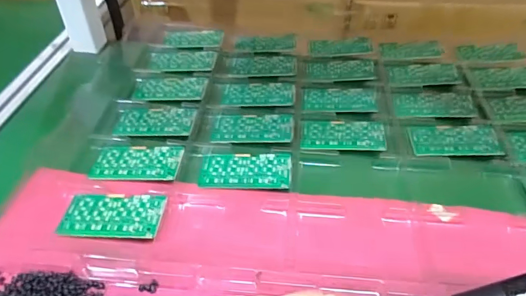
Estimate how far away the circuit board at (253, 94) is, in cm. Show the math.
Opposite edges: (220, 94), (294, 94)
Actual size: about 9.8 cm
Apparent size = 294 - 220 = 74 px
Focal length: about 410 px
Depth = focal length * actual size / apparent size = 410 * 9.8 / 74 = 54.3 cm
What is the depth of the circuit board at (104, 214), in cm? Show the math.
Opposite edges: (62, 216), (162, 217)
Actual size: about 9.5 cm
Apparent size = sqrt((162 - 62)^2 + (217 - 216)^2) = 100 px
Depth = focal length * actual size / apparent size = 410 * 9.5 / 100 = 39.0 cm
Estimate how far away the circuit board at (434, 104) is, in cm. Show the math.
Opposite edges: (393, 104), (474, 105)
Actual size: about 10.4 cm
Apparent size = sqrt((474 - 393)^2 + (105 - 104)^2) = 81 px
Depth = focal length * actual size / apparent size = 410 * 10.4 / 81 = 52.6 cm
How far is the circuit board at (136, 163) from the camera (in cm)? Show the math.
Opposite edges: (92, 164), (180, 164)
Actual size: about 9.6 cm
Apparent size = 180 - 92 = 88 px
Depth = focal length * actual size / apparent size = 410 * 9.6 / 88 = 44.7 cm
